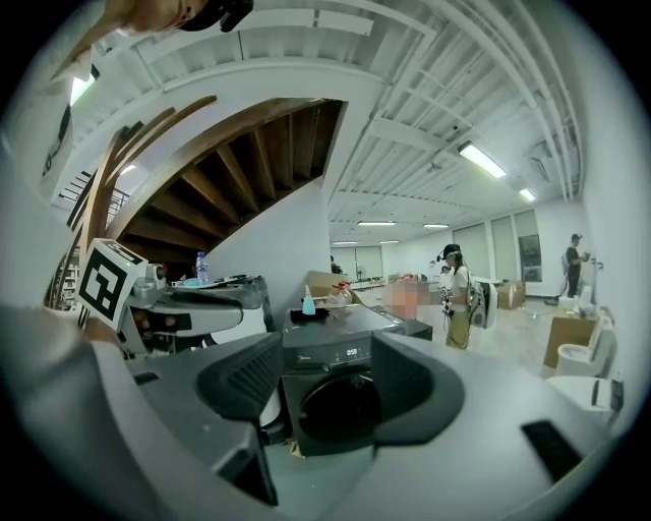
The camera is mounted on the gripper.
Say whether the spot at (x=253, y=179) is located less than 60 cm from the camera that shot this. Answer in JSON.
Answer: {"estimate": false}
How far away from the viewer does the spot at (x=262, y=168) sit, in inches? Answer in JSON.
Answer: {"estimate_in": 48.2}
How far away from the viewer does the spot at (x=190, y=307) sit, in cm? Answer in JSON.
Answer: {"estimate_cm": 13.0}
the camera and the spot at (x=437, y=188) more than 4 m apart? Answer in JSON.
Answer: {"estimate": false}
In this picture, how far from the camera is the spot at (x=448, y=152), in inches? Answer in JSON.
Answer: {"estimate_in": 51.2}
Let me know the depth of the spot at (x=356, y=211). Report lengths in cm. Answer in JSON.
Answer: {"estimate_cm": 389.9}
